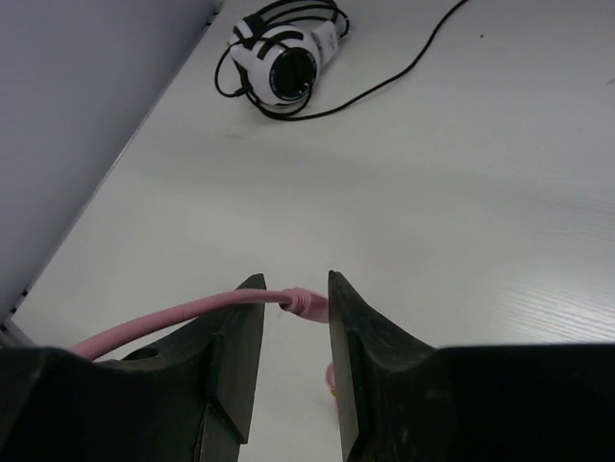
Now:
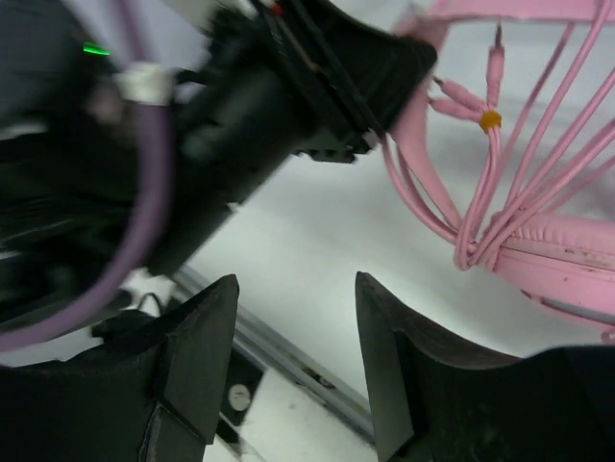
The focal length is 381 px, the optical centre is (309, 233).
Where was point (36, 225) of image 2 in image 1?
out of view
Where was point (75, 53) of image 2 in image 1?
moved
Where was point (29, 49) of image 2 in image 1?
out of view
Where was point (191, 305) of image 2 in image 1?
on the gripper
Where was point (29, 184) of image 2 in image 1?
out of view
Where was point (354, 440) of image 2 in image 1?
out of view
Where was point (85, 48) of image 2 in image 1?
out of view
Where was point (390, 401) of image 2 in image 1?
on the gripper
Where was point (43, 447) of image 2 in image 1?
on the gripper
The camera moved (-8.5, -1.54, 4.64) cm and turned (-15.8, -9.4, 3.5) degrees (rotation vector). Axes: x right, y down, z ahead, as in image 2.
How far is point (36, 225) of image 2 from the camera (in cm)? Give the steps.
Match in image 1: out of view, so can't triangulate
Depth ≈ 12.5 cm
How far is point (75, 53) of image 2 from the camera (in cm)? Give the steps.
Match in image 1: it moved, so can't triangulate
Depth ≈ 9.8 cm
